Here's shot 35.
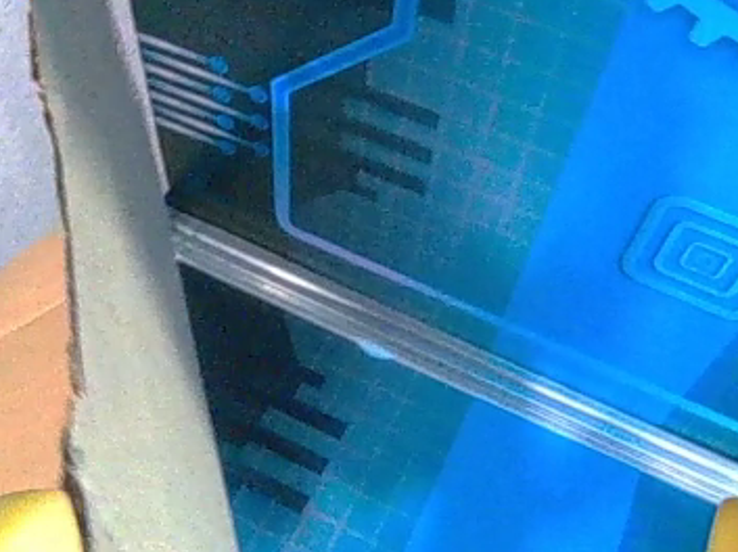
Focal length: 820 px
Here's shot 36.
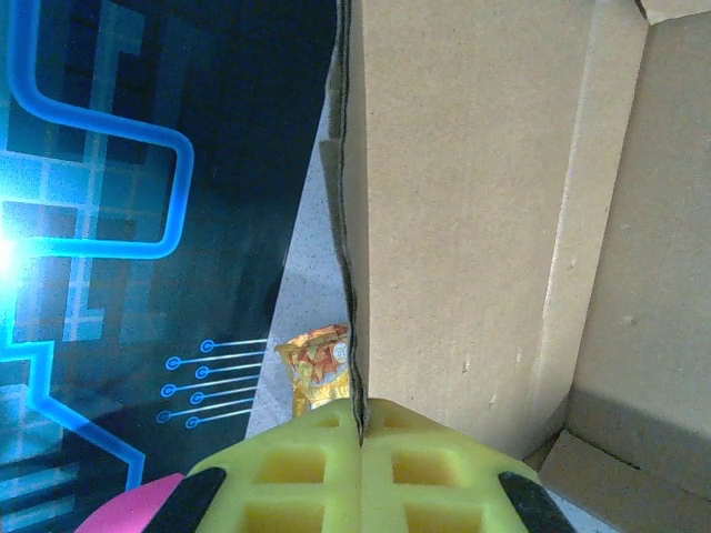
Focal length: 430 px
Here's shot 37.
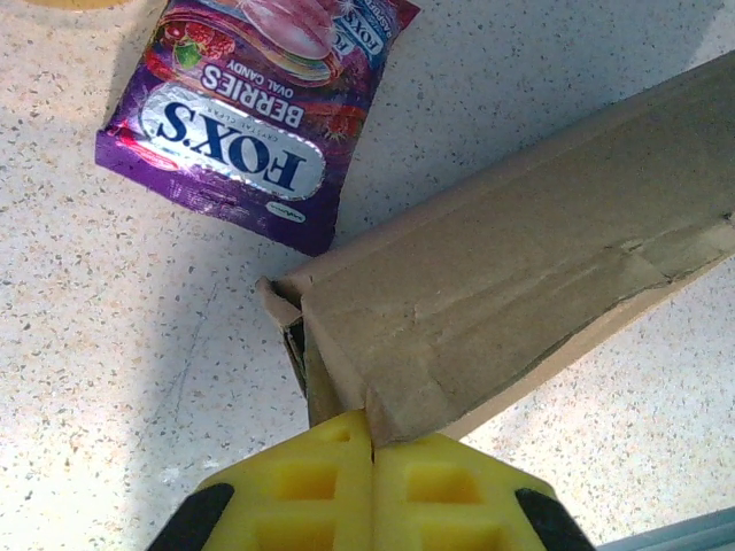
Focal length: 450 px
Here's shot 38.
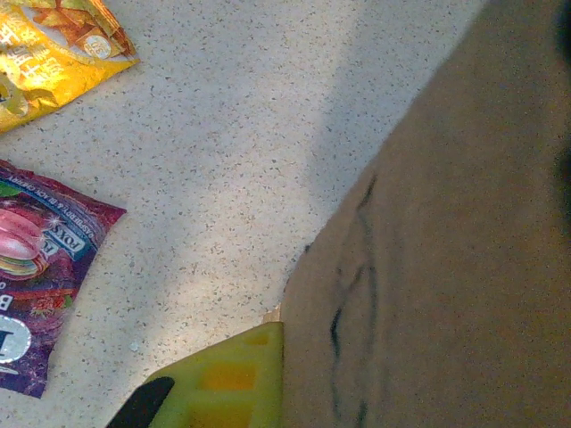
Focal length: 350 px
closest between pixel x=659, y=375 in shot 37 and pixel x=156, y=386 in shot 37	Pixel x=156, y=386 in shot 37.
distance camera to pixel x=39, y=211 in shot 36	366 millimeters.
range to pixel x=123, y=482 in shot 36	515 millimeters.
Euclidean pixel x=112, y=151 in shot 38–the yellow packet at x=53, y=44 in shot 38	97 millimeters.
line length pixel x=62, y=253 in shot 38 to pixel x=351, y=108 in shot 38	326 millimeters.
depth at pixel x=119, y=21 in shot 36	356 millimeters.
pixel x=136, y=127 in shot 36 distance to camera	392 millimeters.
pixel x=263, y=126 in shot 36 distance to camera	474 millimeters.
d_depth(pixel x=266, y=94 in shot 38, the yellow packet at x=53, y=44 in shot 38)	85 millimeters.
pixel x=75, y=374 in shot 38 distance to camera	286 millimeters.
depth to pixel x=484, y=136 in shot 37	300 millimeters.
